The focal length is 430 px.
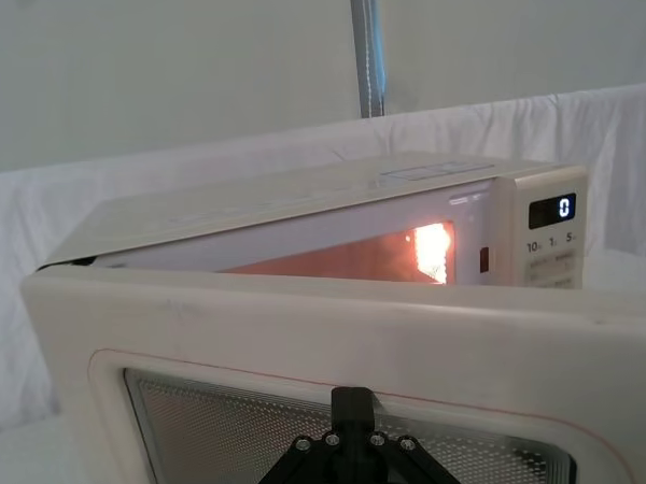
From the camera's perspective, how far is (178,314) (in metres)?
0.187

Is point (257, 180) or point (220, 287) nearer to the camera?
point (220, 287)

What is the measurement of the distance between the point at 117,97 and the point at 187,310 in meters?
0.725

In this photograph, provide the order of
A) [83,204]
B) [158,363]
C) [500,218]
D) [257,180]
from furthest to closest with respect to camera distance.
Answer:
1. [83,204]
2. [257,180]
3. [500,218]
4. [158,363]

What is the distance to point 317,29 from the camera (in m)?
0.857

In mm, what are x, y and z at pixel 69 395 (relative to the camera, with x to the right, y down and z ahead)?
(-144, 87, 239)

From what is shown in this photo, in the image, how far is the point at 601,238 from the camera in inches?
35.04

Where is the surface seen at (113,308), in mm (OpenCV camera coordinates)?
(-100, 32, 203)

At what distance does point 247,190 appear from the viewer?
425 millimetres

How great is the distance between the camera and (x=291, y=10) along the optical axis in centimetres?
83.4

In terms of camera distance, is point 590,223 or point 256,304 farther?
point 590,223

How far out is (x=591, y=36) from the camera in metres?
1.078

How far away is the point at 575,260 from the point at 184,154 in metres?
0.492

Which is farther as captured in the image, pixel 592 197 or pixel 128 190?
pixel 592 197

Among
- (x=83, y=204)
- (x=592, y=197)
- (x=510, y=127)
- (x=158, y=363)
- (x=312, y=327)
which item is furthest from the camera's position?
(x=592, y=197)

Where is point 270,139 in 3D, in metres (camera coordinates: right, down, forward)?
(-0.077, -0.151, 0.631)

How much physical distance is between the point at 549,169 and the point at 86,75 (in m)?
0.756

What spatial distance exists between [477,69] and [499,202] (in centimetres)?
76.7

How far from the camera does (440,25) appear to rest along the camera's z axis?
94.1cm

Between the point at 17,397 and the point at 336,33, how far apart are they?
2.735 ft

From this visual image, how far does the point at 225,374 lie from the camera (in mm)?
186

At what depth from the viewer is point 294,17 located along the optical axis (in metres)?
0.839

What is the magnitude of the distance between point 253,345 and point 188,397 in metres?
0.050
